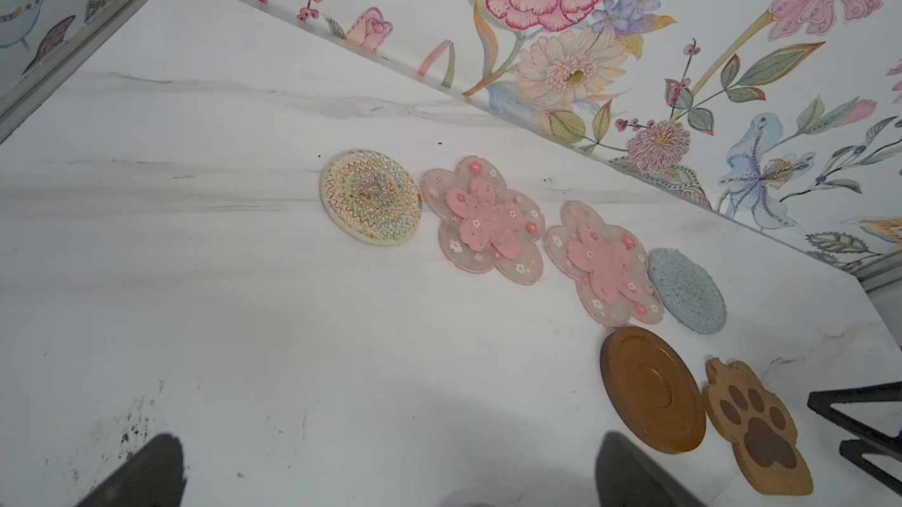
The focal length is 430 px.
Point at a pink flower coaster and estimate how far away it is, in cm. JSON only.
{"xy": [491, 228], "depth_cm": 45.6}
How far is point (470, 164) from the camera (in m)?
0.50
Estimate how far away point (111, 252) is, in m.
0.31
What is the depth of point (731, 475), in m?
0.40
